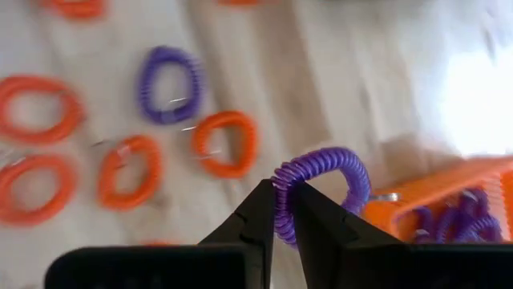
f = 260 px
Input: Direction check: does moving the purple coiled spring keychain at (163, 55) to the orange basket at (485, 172) mean going left or right in the image?
Output: right
Input: I need the orange-red keychain at (225, 119) at the orange basket at (485, 172). Do I move it left or right in the picture?
Output: right
Input: To get the purple coiled spring keychain at (163, 55) onto the orange-red keychain at (225, 119), is the required image direction down or up?
Output: down
Input: In the robot's view, is the orange-red keychain at (225, 119) wider than 6.8 cm?
Output: No.
Input: If the gripper fingers can only open to 10 cm, is the purple coiled spring keychain at (163, 55) too wide to fit between them?
Output: No.
